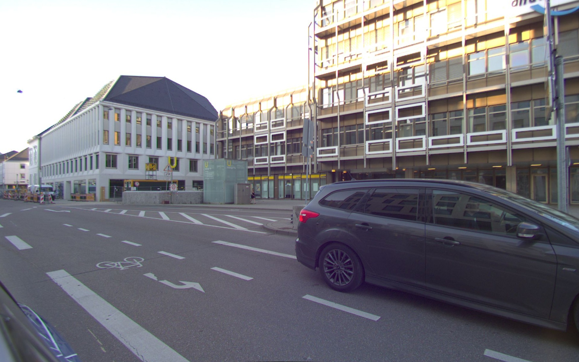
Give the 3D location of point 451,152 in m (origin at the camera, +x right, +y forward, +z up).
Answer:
(12.07, 21.83, 1.95)

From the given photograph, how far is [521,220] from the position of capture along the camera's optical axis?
2.85 metres

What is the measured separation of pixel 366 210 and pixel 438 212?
2.69 feet

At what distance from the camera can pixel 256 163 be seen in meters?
37.4

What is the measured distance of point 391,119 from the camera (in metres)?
24.5

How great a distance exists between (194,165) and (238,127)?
14.4 m

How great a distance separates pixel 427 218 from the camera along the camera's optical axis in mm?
3358

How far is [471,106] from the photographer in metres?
22.0

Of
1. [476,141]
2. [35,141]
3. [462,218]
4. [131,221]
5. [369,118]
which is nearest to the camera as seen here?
[462,218]

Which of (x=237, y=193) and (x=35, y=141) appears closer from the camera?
(x=237, y=193)

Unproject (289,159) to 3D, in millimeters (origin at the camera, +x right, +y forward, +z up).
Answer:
(466, 35293, 2341)

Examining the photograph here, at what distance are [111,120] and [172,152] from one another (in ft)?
31.4

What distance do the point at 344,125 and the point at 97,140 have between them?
33981 millimetres

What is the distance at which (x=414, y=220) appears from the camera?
343 cm

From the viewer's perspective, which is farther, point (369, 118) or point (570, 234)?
point (369, 118)

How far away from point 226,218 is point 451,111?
19108 mm

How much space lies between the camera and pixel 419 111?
24.2 metres

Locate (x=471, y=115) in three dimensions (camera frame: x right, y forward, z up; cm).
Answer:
(1374, 2218, 466)

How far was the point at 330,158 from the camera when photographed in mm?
29011

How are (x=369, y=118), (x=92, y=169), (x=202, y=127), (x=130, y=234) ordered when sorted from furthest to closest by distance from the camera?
(x=202, y=127) → (x=92, y=169) → (x=369, y=118) → (x=130, y=234)

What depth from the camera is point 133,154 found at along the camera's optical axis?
43.5 meters

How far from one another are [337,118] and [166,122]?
99.4 ft

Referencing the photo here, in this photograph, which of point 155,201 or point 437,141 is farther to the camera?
point 155,201
